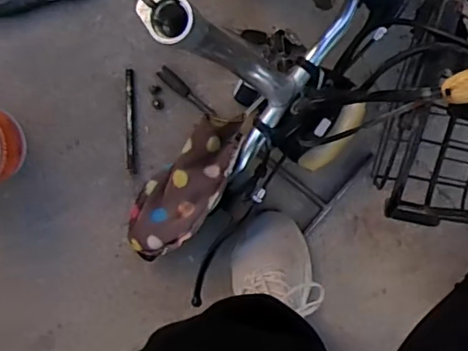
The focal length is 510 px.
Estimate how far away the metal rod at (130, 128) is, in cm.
71.0
